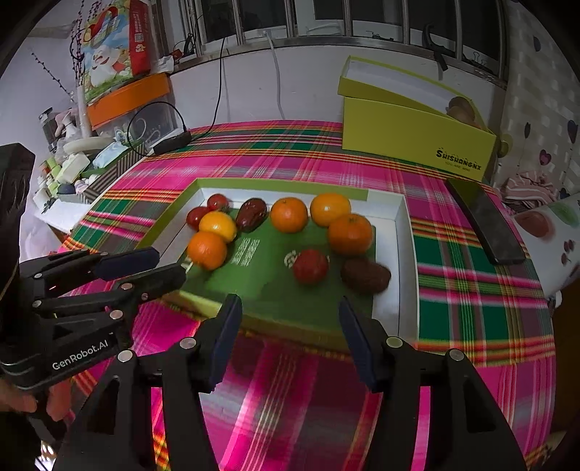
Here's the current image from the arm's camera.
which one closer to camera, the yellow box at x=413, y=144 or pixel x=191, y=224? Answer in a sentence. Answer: It looks like pixel x=191, y=224 is nearer.
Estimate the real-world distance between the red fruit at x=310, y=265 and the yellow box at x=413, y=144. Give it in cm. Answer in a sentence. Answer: That's roughly 28.8 cm.
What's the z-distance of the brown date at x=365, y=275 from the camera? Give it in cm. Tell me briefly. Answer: Around 15.8 cm.
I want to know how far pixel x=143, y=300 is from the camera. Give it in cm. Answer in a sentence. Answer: It's roughly 11.1 cm from the lens.
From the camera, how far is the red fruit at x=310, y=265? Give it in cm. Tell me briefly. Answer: Close to 17.0 cm.
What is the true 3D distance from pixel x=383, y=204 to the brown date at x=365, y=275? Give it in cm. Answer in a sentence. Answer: It's about 9.2 cm.
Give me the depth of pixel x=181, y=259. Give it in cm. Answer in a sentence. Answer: It's roughly 21.3 cm from the lens.
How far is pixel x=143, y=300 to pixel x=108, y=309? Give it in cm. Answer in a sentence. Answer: My estimate is 2.6 cm.
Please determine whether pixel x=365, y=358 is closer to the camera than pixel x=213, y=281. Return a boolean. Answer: True
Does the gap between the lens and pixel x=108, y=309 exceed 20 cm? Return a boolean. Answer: False
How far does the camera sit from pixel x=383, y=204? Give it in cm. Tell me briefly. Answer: Close to 21.2 cm.
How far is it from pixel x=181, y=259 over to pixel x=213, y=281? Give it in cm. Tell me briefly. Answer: Around 5.1 cm.
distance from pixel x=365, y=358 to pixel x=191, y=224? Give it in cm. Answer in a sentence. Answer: The distance is about 21.2 cm.
